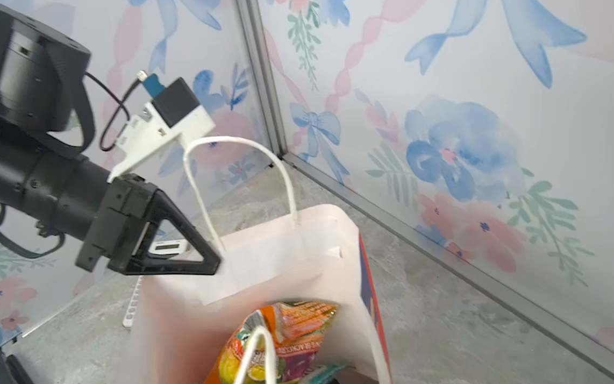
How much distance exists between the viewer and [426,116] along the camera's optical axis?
0.516m

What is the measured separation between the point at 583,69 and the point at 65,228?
446mm

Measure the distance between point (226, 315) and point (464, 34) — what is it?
1.200ft

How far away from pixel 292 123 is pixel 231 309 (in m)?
0.517

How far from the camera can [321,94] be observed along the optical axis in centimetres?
65.6

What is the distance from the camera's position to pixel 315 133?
0.726m

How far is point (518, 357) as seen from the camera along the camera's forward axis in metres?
0.464

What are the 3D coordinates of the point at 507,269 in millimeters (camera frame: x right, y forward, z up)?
(253, 535, -97)

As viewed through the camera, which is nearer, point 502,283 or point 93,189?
point 93,189

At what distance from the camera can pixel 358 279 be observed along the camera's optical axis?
30.3 centimetres

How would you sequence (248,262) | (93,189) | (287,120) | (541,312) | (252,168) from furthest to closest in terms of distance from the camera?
(252,168) > (287,120) > (541,312) > (248,262) > (93,189)

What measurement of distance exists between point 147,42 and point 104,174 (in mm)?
405

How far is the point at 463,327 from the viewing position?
49.4 centimetres

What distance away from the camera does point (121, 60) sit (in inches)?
22.04

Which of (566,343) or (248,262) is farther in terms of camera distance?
(566,343)

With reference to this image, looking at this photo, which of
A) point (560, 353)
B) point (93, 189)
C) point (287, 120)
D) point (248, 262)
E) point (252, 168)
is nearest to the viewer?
point (93, 189)

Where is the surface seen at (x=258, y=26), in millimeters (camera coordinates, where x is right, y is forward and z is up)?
(-96, 681, 288)

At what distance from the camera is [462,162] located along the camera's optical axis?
1.667 ft

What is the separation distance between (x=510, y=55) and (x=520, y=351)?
0.306 m

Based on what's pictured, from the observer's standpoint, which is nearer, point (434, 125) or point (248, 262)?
point (248, 262)

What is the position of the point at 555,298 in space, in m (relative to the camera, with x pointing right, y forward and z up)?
(0.289, 0.502, -0.122)

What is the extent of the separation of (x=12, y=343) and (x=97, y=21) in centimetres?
55.1

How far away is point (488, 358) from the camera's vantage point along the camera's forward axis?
465 mm
